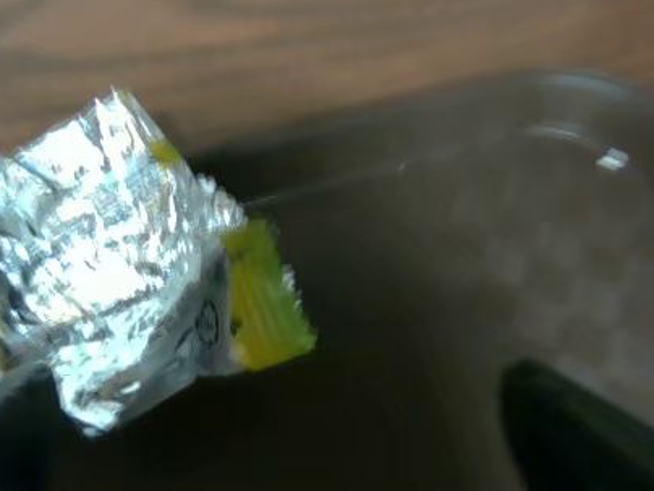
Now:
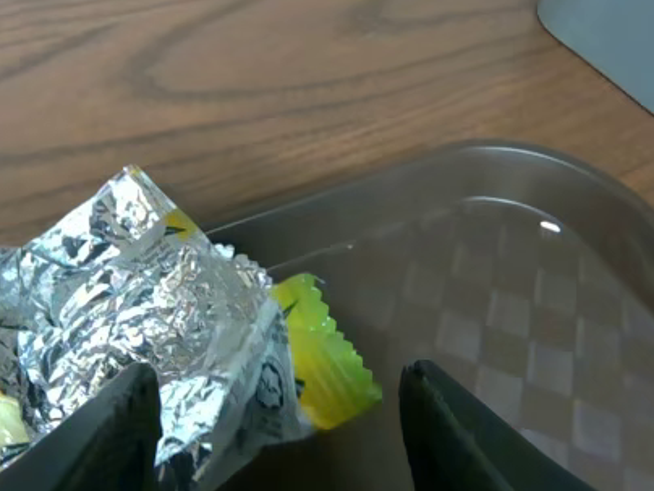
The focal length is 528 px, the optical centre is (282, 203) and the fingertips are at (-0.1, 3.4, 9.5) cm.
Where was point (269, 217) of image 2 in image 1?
[316, 136]
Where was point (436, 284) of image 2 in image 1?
[486, 212]
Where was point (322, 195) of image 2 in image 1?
[370, 118]
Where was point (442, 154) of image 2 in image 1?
[503, 82]
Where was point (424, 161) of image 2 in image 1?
[483, 88]
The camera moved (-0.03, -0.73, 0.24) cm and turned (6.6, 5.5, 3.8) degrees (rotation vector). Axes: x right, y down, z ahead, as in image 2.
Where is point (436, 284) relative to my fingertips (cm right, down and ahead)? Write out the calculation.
Same point in image 1: (486, 212)
Lens distortion: small
Without the rotation = (486, 212) rotated by (-6.6, -5.5, -3.8) degrees = (433, 260)
Disparity in y = 260 - 284 = -24 px
Pixels from centre = 260 - 203 = 57 px
Depth = (focal length * move down - pixels from centre * move ahead) / disparity = (528 * (-0.73) - 57 * 0.24) / (-24) = (-385.44 - 13.68) / (-24) = -399.12 / (-24) = 16.6 cm
Right of the camera = (x - centre x) * depth / focal length = (436 - 282) * 16.6 / 528 = 4.8 cm
Down from the camera = (y - centre y) * depth / focal length = (284 - 203) * 16.6 / 528 = 2.5 cm
From the fingertips = (right, down, depth) - fingertips = (4.8, 2.5, 16.6) - (-0.1, 3.4, 9.5) = (4.9, -0.9, 7.1) cm
Between the fingers? no
